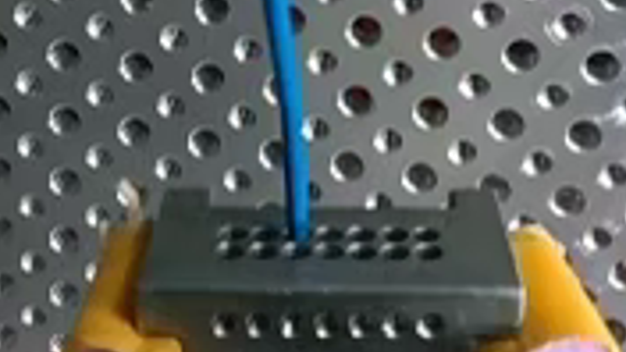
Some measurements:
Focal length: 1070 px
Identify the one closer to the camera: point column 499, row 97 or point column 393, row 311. Point column 393, row 311.
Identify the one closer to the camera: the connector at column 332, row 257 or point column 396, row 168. The connector at column 332, row 257.
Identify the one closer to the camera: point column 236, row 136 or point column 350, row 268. Point column 350, row 268.
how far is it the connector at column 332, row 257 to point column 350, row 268 0.4 cm.
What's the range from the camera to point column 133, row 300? 12.1 cm.
